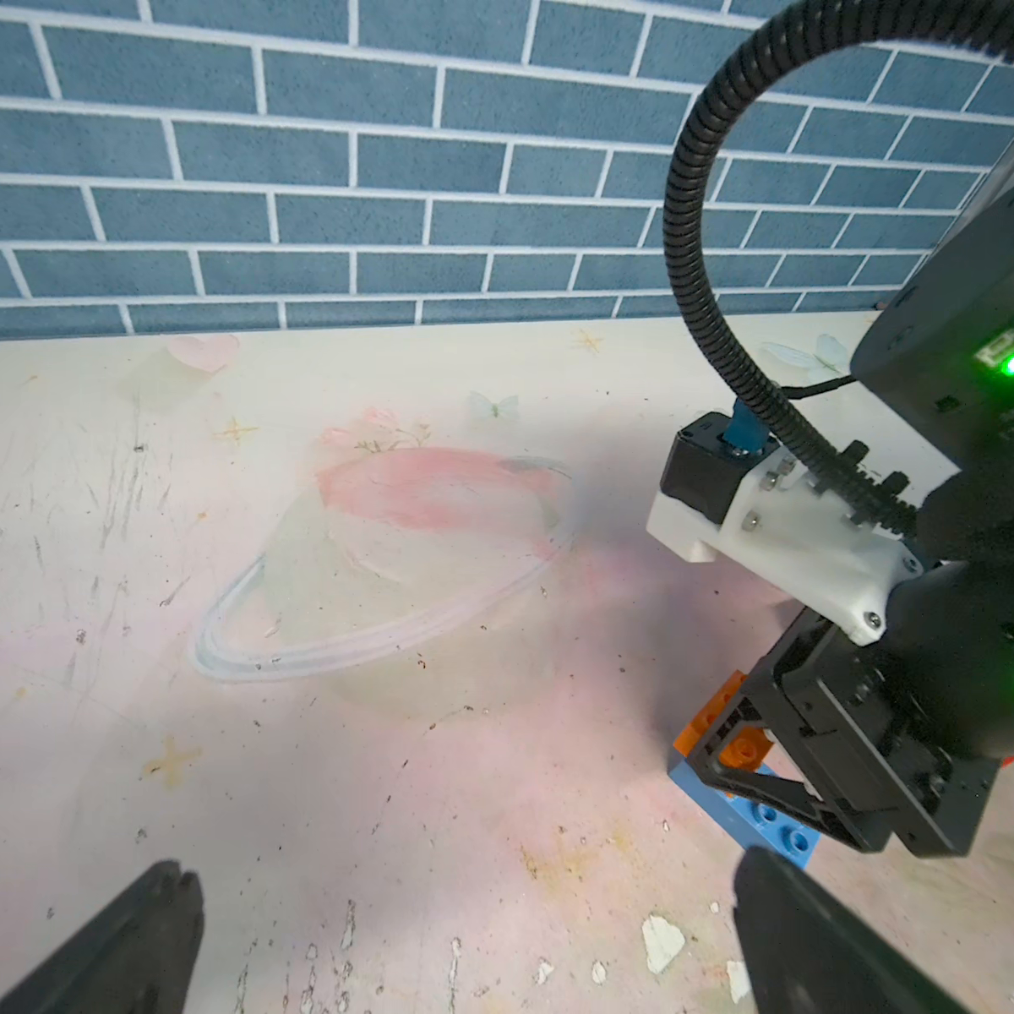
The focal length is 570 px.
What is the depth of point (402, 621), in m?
0.318
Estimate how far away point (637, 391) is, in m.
0.483
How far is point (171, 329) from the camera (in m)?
0.470
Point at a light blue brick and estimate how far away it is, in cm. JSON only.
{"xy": [402, 163], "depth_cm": 42.8}
